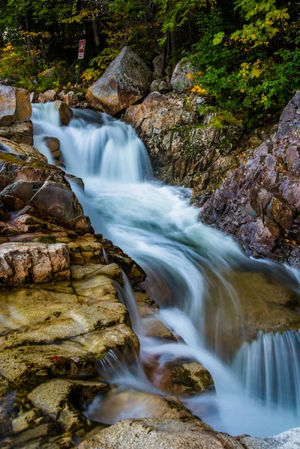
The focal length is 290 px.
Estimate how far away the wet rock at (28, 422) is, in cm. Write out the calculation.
Opposite edges: (12, 429), (42, 416)
Physical span ≈ 21.6 cm
Span in pixels = √((42 − 12)² + (429 − 416)²) = 33 px
Distance = focal length × physical span ÷ span in pixels = 290 × 21.6 ÷ 33 = 189.8 cm
